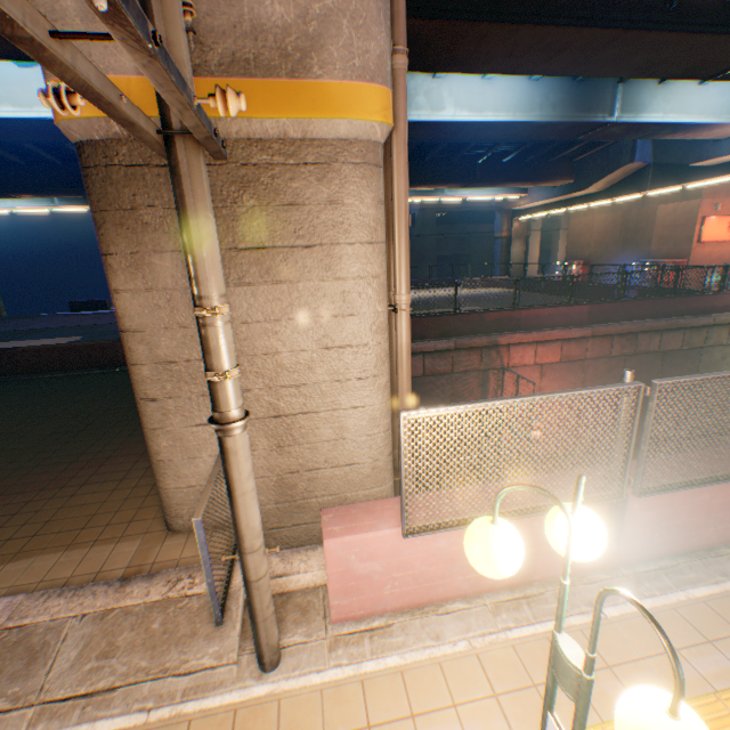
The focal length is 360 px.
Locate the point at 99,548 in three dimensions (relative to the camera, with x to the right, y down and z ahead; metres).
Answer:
(-3.25, 2.25, 4.48)

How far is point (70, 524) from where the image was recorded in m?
4.93

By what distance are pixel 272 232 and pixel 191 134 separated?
188cm

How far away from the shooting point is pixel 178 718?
2898mm

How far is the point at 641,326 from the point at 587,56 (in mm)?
10958

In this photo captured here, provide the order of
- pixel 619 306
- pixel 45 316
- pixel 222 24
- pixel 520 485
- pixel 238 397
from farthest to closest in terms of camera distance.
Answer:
pixel 45 316 → pixel 619 306 → pixel 222 24 → pixel 238 397 → pixel 520 485

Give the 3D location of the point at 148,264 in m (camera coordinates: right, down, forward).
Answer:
(-2.23, -1.04, 3.77)

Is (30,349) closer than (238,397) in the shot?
No

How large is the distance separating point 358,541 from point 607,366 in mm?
16676

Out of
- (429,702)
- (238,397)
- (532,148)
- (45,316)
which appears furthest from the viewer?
(45,316)

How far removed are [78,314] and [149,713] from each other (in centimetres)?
3529

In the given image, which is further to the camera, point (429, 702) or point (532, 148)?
point (532, 148)

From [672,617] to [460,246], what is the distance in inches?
1890

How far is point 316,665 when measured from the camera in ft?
10.5

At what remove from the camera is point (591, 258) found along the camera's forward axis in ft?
107

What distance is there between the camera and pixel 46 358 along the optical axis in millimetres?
12219

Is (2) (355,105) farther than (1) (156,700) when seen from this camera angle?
Yes

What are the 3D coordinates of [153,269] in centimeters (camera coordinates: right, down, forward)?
(-220, -99, 379)

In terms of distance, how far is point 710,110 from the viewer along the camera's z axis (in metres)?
14.2

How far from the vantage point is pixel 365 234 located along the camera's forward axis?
4.09 m

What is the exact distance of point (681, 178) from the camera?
1969cm

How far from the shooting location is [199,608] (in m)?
3.61

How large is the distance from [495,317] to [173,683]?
14.2 metres
